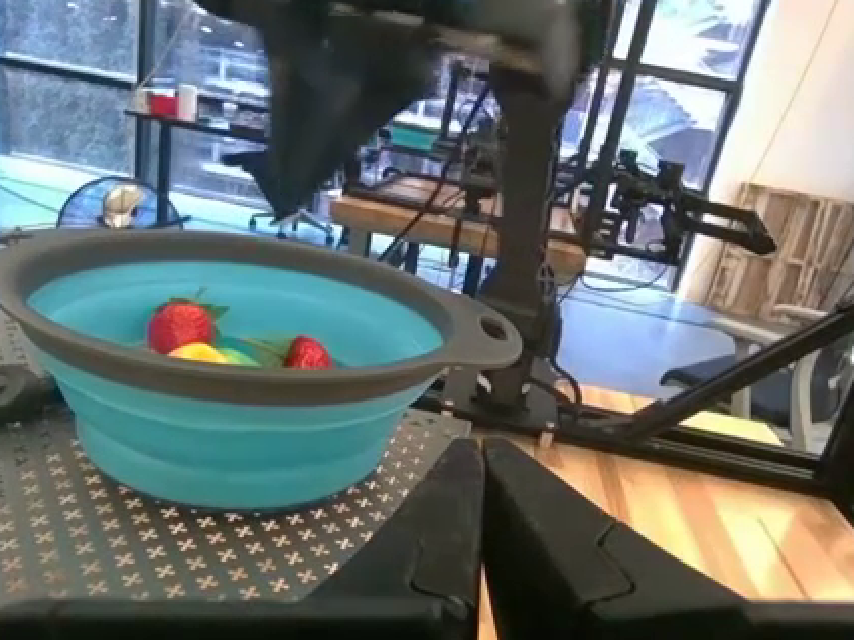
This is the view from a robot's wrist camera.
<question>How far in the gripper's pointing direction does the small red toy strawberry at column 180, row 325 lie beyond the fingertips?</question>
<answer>~202 mm.</answer>
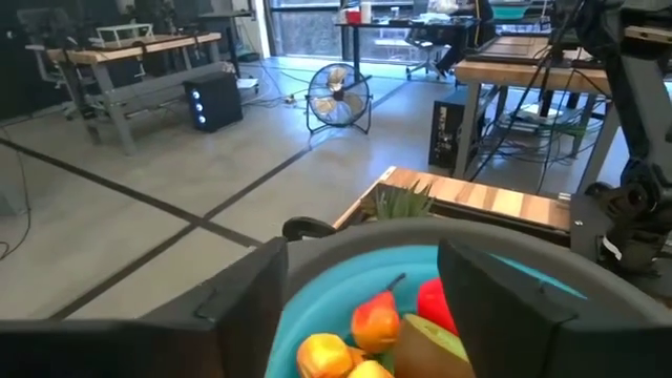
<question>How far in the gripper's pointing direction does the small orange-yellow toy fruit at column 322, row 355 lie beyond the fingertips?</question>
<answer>~32 mm.</answer>
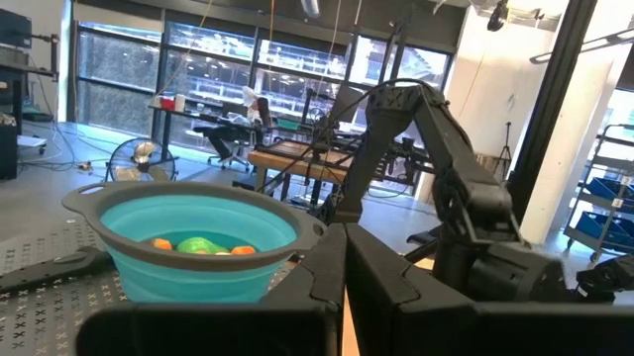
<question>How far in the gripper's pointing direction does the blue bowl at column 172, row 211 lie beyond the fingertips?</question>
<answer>~246 mm.</answer>
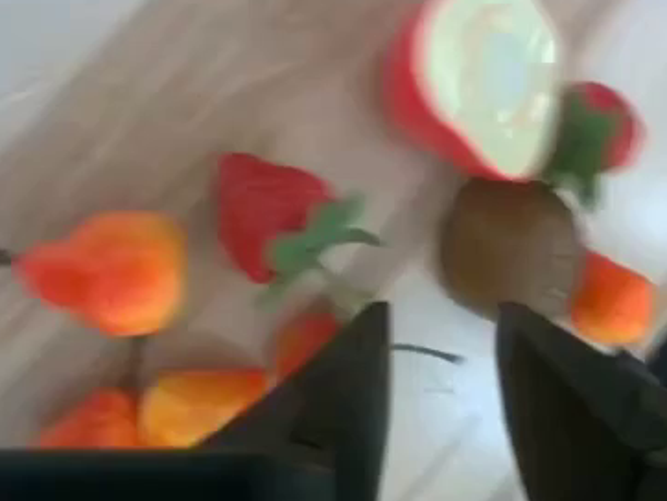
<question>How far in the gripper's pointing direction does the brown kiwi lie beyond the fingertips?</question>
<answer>~65 mm.</answer>
